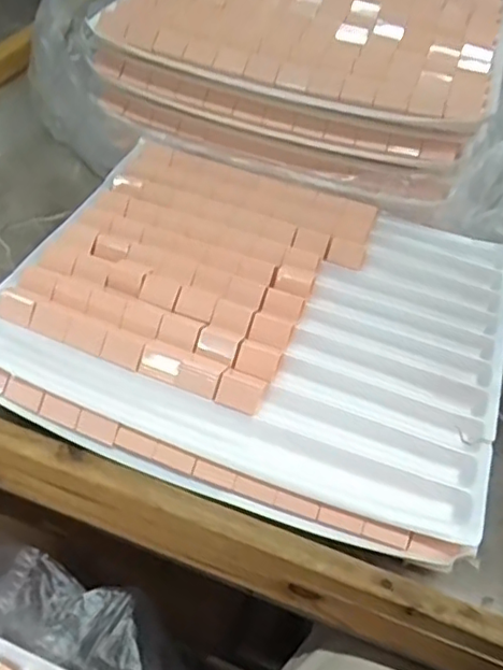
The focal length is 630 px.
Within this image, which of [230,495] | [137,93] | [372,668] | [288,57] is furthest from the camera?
[137,93]

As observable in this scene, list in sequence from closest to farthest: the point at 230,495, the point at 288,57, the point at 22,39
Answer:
the point at 230,495, the point at 288,57, the point at 22,39

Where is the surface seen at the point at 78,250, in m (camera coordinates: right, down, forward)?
(-0.144, -0.071, 0.530)

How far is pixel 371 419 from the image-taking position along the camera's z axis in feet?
1.531

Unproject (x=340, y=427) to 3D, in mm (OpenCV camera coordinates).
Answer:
(65, 67, 463)

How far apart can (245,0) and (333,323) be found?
0.348 metres

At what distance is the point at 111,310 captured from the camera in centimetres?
48.9

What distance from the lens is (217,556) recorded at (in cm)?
46.3

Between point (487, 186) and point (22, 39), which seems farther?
point (22, 39)

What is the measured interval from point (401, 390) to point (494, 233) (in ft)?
0.855

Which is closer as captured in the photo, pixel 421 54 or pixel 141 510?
pixel 141 510

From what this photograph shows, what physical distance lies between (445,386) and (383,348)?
56mm

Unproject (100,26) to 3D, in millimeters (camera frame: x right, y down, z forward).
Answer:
(-144, -293, 594)

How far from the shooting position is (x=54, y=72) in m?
0.716

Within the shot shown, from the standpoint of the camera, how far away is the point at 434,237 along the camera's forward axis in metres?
0.608

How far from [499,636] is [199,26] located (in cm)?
55.1

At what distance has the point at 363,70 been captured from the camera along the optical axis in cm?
56.0

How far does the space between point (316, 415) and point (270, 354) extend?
0.057m

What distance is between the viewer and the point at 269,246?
0.555 meters

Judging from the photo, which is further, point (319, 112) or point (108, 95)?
point (108, 95)

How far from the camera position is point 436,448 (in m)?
0.457

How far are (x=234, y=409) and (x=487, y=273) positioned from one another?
0.910 ft

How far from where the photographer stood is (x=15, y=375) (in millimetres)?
465
